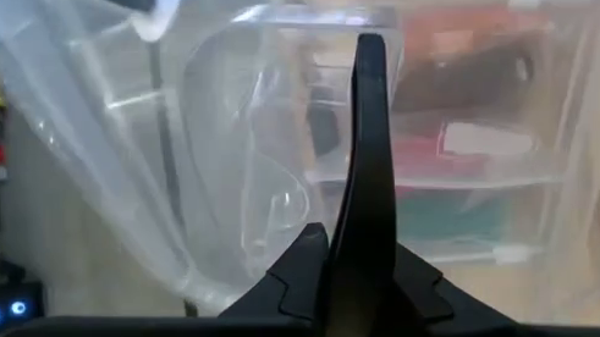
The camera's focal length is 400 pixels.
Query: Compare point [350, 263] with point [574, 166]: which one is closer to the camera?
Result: point [350, 263]
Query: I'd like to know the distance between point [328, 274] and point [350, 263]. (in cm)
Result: 0.5
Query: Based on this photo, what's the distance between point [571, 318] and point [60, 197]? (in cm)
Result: 216.5
